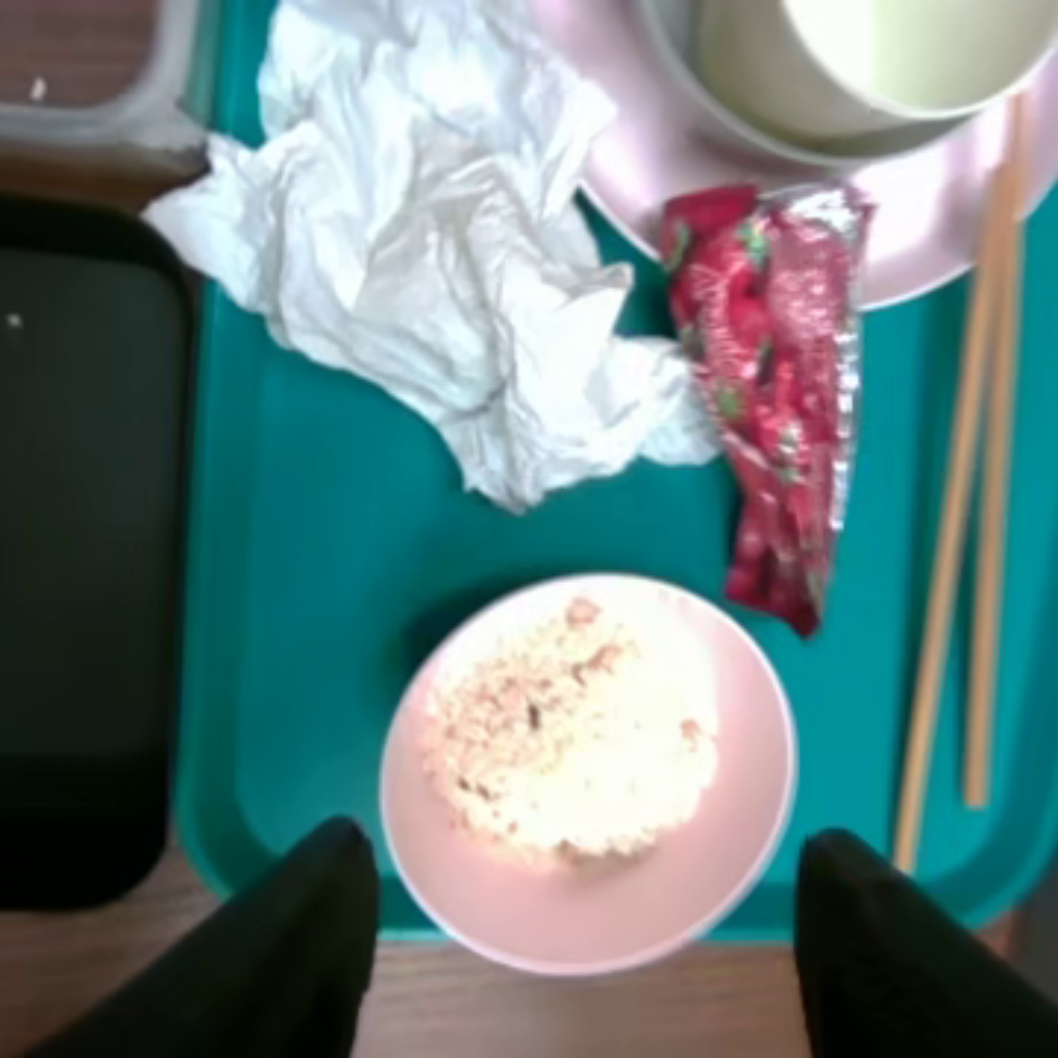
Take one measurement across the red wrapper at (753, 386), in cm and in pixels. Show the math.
Physical size ≈ 12.5 cm
Edge pixels: (736, 601), (769, 197)
Apparent size = √((769 − 736)² + (601 − 197)²) = 405 px
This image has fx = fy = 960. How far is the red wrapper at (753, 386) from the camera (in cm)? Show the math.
Depth = focal length × physical size / apparent size = 960 × 12.5 / 405 = 29.6 cm
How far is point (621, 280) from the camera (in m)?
0.243
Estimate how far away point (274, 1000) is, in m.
0.067
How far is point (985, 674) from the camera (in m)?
0.334
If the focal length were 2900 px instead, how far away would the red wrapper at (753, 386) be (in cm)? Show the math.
Depth = focal length × physical size / apparent size = 2900 × 12.5 / 405 = 89.5 cm
